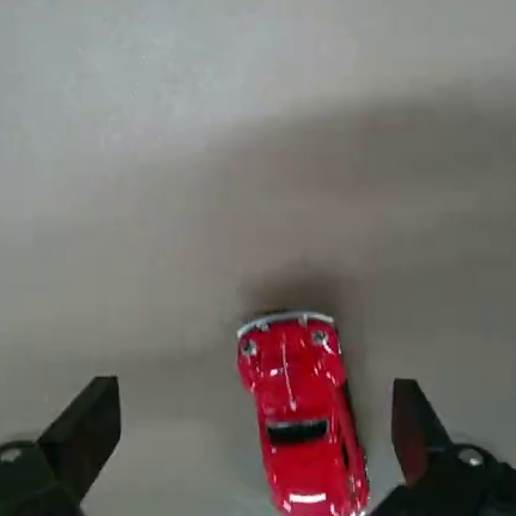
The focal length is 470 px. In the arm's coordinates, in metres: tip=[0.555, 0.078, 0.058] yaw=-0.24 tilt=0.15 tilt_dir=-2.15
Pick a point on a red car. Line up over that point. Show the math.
Red car: at (290, 360)
Going straight down, the gripper lands at: (271, 325)
Error right in the picture ≈ 0.009 m
Error up in the picture ≈ -0.011 m
Picture right, in the arm's axes = (cos(yaw), sin(yaw)) = (cos(-0.24), sin(-0.24)) = (0.971, -0.238)
Picture up, in the arm's axes = (-sin(yaw), cos(yaw)) = (0.238, 0.971)
Move = error right × picture right + error up × picture up = 0.009 × (0.971, -0.238) + (-0.011) × (0.238, 0.971) = (0.006, -0.013) m
Goal = tip + move = (0.555, 0.078) + (0.006, -0.013) = (0.561, 0.065) m
Length of the move = √(0.006² + (-0.013)²) = 0.014 m
Lined up to begin with (within 0.02 m)? 0.014 < 0.02, so yes
